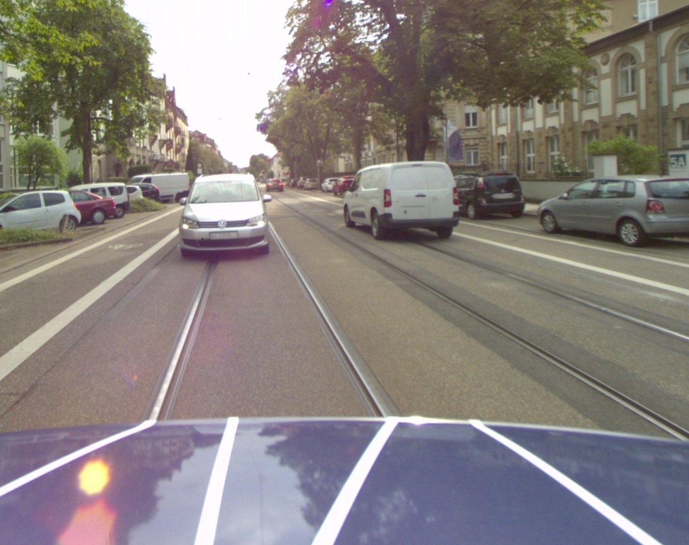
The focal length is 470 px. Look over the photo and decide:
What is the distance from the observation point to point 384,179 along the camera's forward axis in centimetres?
1116

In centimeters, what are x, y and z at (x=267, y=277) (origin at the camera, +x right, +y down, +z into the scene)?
(-136, 10, 804)

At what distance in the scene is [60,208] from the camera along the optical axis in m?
13.4

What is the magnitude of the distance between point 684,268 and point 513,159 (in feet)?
90.3

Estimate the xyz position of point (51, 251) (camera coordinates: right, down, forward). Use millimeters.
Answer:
(-7352, -372, 10622)

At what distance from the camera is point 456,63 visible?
61.9ft

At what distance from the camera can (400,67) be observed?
71.9 feet

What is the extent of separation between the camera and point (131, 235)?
46.1 feet

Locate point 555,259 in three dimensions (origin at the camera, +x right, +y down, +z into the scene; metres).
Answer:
(3.79, -0.35, 10.24)

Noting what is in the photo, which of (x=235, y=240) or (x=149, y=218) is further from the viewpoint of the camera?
(x=149, y=218)

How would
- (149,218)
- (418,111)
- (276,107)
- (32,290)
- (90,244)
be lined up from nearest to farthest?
(32,290)
(90,244)
(149,218)
(418,111)
(276,107)

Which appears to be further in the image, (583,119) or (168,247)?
(583,119)

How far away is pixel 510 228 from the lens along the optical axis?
15.8 metres

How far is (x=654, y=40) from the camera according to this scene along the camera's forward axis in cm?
2360

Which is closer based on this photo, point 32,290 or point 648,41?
point 32,290

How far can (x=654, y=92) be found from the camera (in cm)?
2415

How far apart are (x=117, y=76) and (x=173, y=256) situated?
1427cm

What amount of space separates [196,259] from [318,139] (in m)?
44.4

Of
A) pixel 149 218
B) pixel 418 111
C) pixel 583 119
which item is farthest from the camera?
pixel 583 119

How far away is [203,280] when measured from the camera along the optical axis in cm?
768

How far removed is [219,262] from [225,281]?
159 cm

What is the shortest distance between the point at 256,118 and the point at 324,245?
60.5 meters

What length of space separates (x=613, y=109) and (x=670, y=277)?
21339mm
